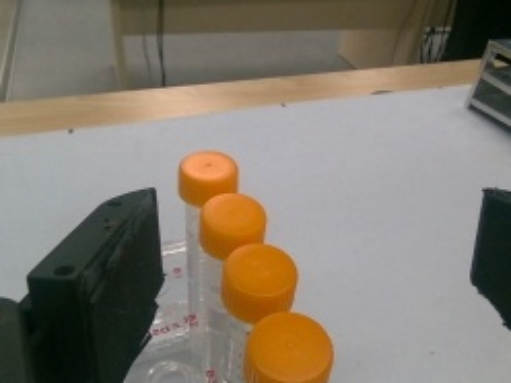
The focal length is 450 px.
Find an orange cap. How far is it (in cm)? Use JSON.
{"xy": [289, 349], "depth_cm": 10.4}
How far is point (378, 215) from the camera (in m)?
0.333
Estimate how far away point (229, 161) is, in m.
0.160
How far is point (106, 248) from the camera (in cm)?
7.3
